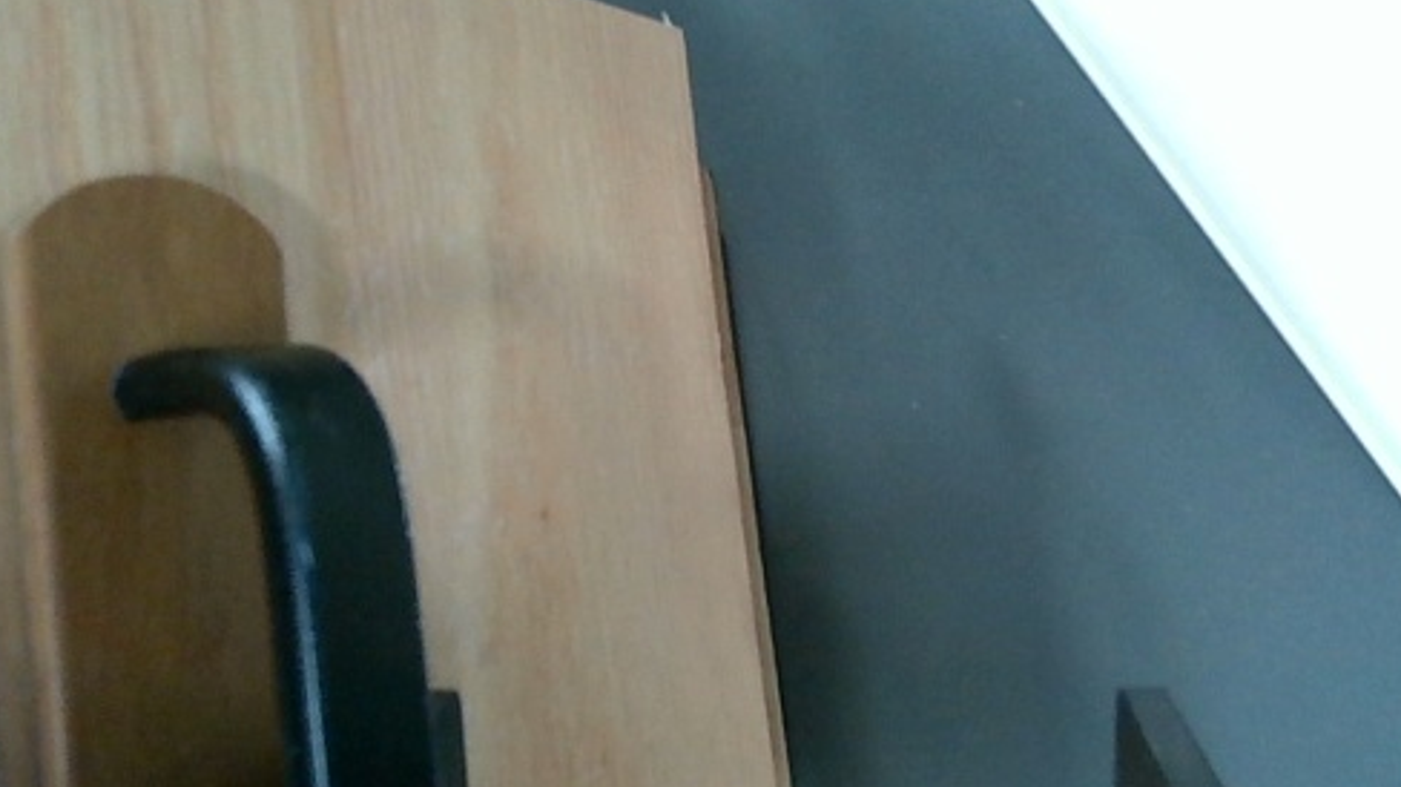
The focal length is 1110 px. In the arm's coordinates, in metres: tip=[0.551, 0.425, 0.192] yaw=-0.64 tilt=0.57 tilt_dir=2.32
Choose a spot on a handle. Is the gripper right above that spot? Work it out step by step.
Handle: at (348, 616)
Going straight down, the gripper lands at: (1190, 484)
Error right in the image: about -0.010 m
Error up in the image: about 0.027 m, ignoring height (the point only appears below the landing spot because of the viewpoint)
Image right, in the arm's axes = (cos(yaw), sin(yaw)) = (cos(-0.64), sin(-0.64)) = (0.802, -0.597)
Image up, in the arm's axes = (-sin(yaw), cos(yaw)) = (0.597, 0.802)
Move = error right * image right + error up * image up = -0.010 * (0.802, -0.597) + 0.027 * (0.597, 0.802) = (0.008, 0.028) m
Target = tip + move = (0.551, 0.425) + (0.008, 0.028) = (0.559, 0.453) m
Length of the move = sqrt(0.008^2 + 0.028^2) = 0.029 m
Lined up (within 0.02 m)? 0.029 >= 0.02, so no
